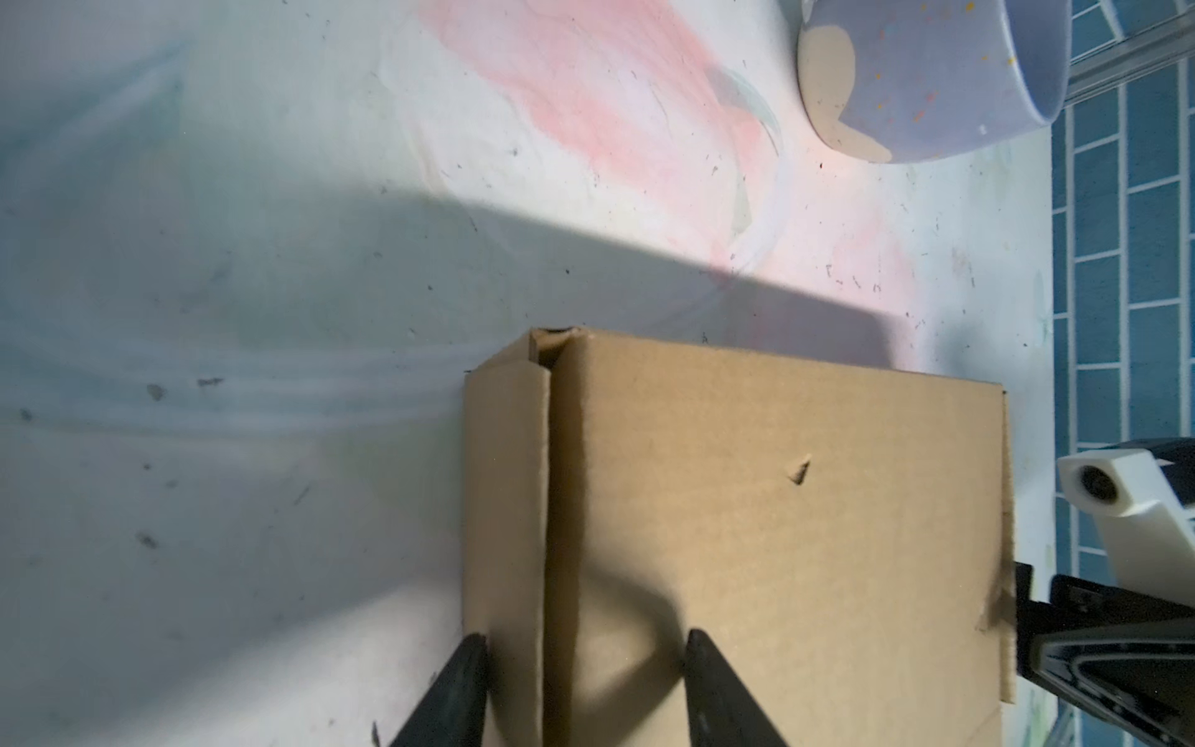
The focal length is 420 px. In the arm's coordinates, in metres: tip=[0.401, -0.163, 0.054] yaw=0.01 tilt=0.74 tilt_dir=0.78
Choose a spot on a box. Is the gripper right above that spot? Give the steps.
Box: at (778, 502)
Going straight down, the gripper lands at: (584, 637)
Error right in the image ≈ 0.056 m
Error up in the image ≈ 0.024 m
Image right, in the arm's axes = (cos(yaw), sin(yaw)) = (cos(0.01), sin(0.01)) = (1.000, 0.010)
Image up, in the arm's axes = (-sin(yaw), cos(yaw)) = (-0.010, 1.000)
Move = error right × image right + error up × image up = 0.056 × (1.000, 0.010) + 0.024 × (-0.010, 1.000) = (0.056, 0.025) m
Target = tip + move = (0.401, -0.163) + (0.056, 0.025) = (0.457, -0.138) m
Length of the move = √(0.056² + 0.025²) = 0.061 m
Lined up (within 0.02 m)? 0.061 ≥ 0.02, so no
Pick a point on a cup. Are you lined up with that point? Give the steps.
Cup: at (927, 79)
Going straight down, the gripper lands at: (584, 637)
Error right in the image ≈ 0.150 m
Error up in the image ≈ 0.169 m
Image right, in the arm's axes = (cos(yaw), sin(yaw)) = (cos(0.01), sin(0.01)) = (1.000, 0.010)
Image up, in the arm's axes = (-sin(yaw), cos(yaw)) = (-0.010, 1.000)
Move = error right × image right + error up × image up = 0.150 × (1.000, 0.010) + 0.169 × (-0.010, 1.000) = (0.148, 0.171) m
Target = tip + move = (0.401, -0.163) + (0.148, 0.171) = (0.549, 0.008) m
Length of the move = √(0.148² + 0.171²) = 0.226 m
Lined up (within 0.02 m)? 0.226 ≥ 0.02, so no
